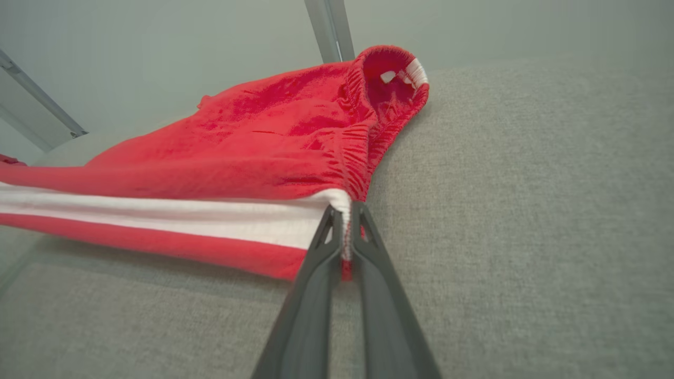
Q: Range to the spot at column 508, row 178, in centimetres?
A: 14.8
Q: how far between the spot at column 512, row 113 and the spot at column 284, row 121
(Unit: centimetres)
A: 17.0
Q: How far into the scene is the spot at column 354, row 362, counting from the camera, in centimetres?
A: 10.9
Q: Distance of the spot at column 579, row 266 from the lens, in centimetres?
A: 11.0
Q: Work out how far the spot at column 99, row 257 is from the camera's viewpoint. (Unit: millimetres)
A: 191
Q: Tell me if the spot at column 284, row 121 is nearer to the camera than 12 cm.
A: No
